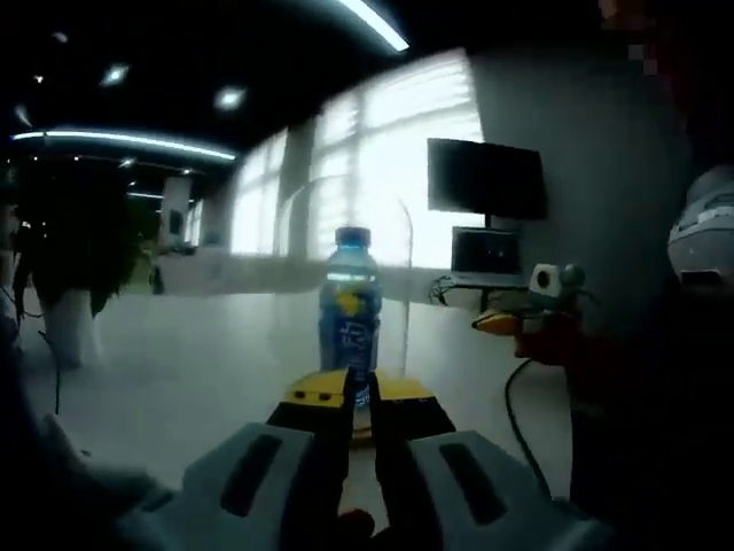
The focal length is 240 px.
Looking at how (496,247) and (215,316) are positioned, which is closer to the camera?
(215,316)

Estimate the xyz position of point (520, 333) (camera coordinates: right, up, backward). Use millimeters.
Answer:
(194, -86, -270)

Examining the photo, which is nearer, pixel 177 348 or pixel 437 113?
pixel 177 348

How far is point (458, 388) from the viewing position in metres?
0.338

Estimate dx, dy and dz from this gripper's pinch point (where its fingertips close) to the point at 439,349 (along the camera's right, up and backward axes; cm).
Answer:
(15.9, -13.9, -40.7)

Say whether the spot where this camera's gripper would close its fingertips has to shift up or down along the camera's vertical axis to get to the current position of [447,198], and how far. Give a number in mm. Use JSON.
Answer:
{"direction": "up", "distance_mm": 394}

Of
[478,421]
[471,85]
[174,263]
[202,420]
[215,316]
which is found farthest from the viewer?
[471,85]

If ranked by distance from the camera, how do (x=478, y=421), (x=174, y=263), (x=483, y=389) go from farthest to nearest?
(x=174, y=263), (x=483, y=389), (x=478, y=421)

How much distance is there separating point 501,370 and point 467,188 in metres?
0.946

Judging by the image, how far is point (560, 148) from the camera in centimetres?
100.6

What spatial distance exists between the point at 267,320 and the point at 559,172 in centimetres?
162.3

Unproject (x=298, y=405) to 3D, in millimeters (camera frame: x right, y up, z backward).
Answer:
(-29, -54, -81)

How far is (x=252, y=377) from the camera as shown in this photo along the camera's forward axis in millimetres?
326

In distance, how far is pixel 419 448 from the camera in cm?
5.4

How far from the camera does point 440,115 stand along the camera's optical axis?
1570mm

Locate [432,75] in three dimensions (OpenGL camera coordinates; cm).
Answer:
(52.8, 168.9, -158.5)

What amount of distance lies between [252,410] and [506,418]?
326mm

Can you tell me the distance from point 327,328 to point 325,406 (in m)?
0.175

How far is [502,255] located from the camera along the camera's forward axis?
3.662 feet

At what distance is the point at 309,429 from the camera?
0.226 feet

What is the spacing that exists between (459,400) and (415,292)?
4.383 ft

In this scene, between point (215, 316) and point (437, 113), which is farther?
point (437, 113)

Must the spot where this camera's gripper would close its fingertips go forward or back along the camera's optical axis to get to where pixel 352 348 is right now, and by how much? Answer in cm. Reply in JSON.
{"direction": "forward", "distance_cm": 12.4}

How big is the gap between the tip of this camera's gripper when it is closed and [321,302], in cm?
14.4

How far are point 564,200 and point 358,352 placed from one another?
4.718 ft

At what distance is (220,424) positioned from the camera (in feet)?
0.633

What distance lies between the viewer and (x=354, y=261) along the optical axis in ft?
0.841
